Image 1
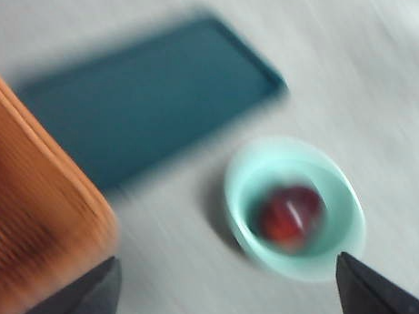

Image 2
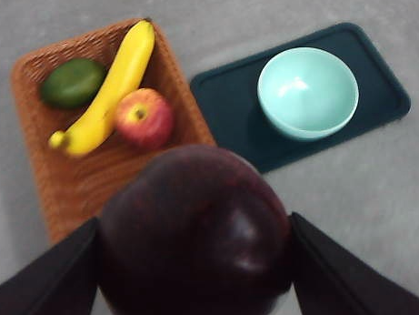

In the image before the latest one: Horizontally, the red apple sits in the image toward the right.
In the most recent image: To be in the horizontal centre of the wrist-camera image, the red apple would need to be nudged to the right.
